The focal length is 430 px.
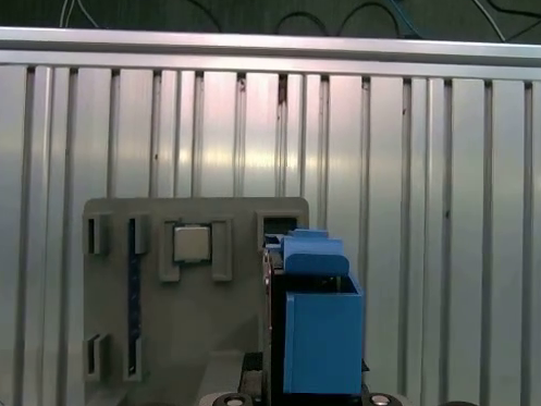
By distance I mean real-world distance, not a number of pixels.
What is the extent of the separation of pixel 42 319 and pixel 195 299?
5.74 inches

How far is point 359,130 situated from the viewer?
0.415m

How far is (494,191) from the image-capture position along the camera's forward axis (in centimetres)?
41.4

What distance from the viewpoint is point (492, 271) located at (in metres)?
0.412

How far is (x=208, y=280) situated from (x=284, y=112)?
0.572 feet

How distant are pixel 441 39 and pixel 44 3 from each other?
1.175 metres

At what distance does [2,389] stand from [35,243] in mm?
139

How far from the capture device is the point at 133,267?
14.98 inches

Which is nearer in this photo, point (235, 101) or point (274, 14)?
point (235, 101)

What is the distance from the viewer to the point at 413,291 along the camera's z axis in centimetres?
40.9

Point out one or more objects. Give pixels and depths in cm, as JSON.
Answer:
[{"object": "disk", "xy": [318, 322], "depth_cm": 11.2}, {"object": "small square silver chip", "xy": [192, 243], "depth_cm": 38.9}]

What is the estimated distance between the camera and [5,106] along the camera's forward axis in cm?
40.8

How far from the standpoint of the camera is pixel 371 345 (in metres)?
0.407

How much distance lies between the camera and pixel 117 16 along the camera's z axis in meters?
1.253

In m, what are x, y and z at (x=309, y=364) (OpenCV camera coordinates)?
(0.010, 0.042, 0.111)

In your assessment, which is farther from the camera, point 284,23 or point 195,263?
point 284,23

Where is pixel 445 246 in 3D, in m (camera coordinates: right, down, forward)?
(0.170, 0.042, 0.418)
